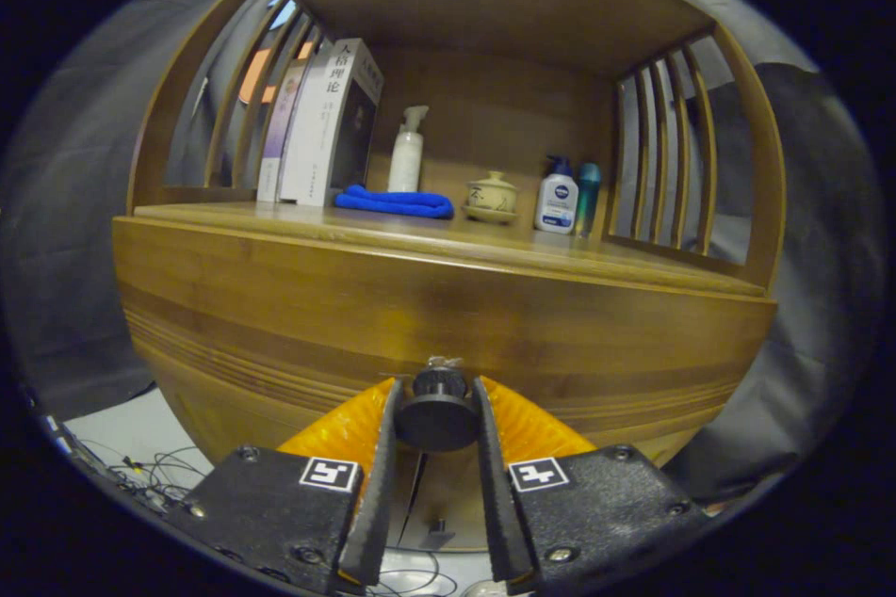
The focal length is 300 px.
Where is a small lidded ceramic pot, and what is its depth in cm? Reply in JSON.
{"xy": [491, 196], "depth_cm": 40.6}
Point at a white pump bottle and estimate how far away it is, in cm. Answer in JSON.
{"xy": [407, 151], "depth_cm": 42.5}
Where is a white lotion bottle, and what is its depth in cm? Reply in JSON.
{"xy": [557, 198], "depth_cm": 44.5}
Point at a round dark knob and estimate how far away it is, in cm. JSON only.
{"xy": [436, 414], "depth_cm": 10.0}
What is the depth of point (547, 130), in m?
0.455
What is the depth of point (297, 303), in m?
0.133
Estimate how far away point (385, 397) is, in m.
0.117
